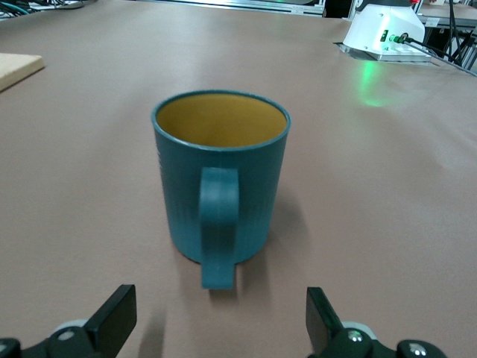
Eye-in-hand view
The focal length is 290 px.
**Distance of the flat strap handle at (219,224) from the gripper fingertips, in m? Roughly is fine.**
0.05 metres

